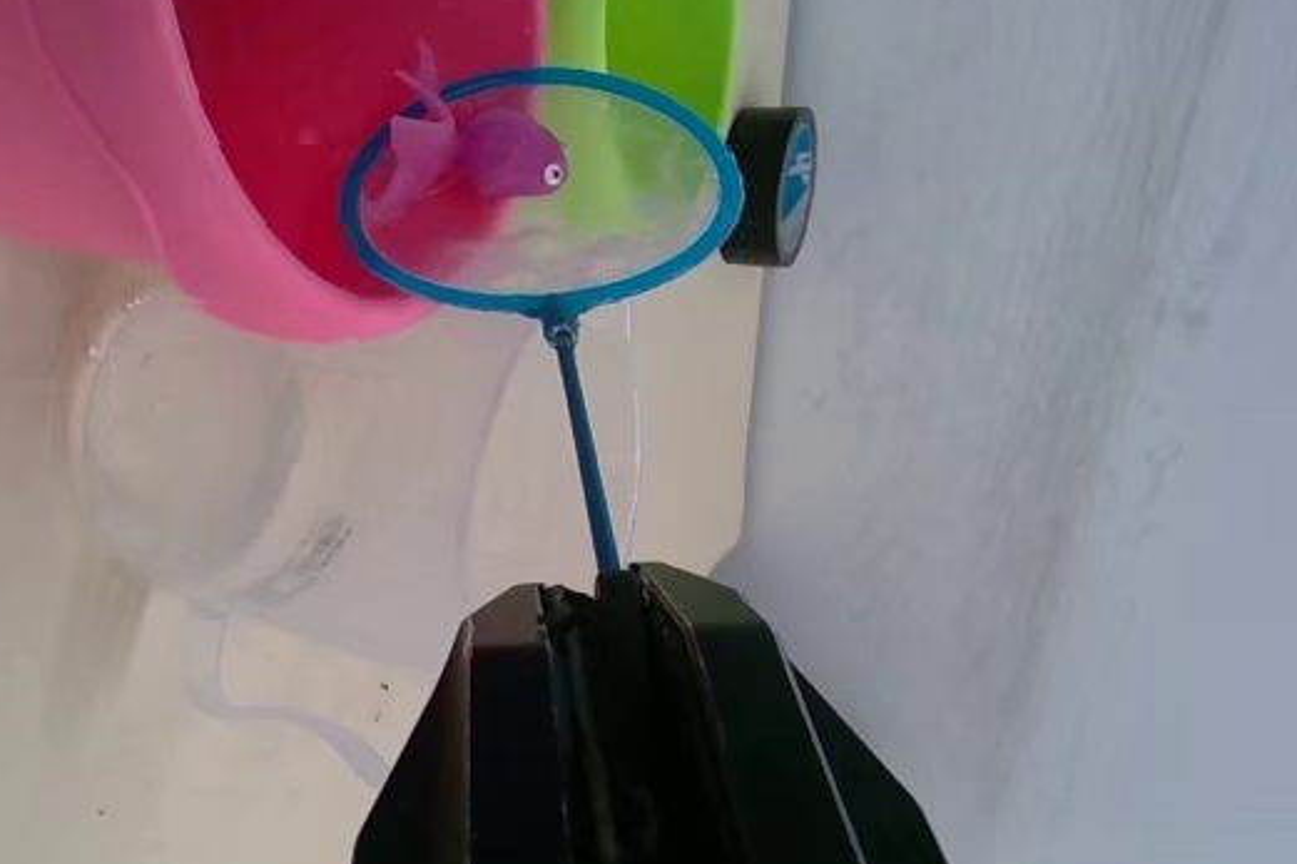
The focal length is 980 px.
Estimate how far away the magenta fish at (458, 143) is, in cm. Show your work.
Actual size ≈ 3.3 cm
Endpoints: (390, 129), (565, 166)
Size in pixels = √((565 - 390)² + (166 - 129)²) = 179 px
Depth = focal length · actual size / size in pixels = 980 · 3.3 / 179 = 18.1 cm
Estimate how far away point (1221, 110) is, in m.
0.53
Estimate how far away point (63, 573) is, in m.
0.20
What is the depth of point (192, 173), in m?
0.12
